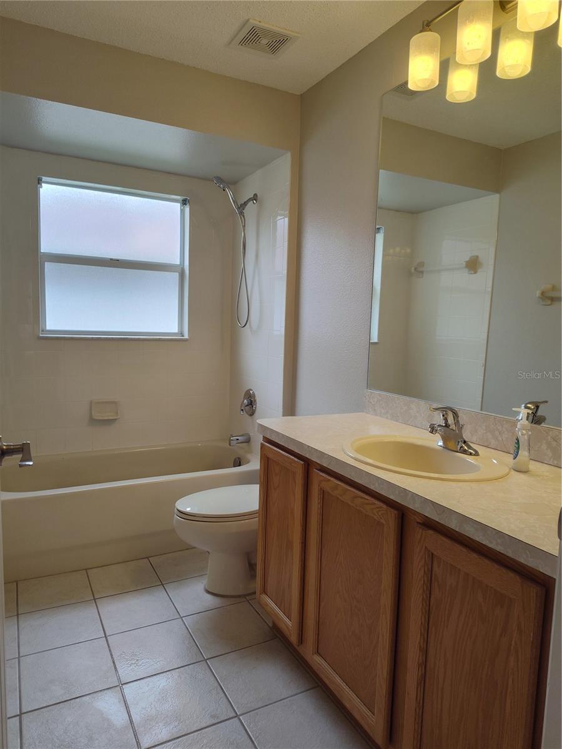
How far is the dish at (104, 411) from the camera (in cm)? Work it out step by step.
Edge pixels: (89, 411), (119, 411)
True size ≈ 18.7 cm
Apparent size = 119 - 89 = 30 px
Focal length ≈ 500 px
Depth = focal length × true size / apparent size = 500 × 18.7 / 30 = 311.7 cm
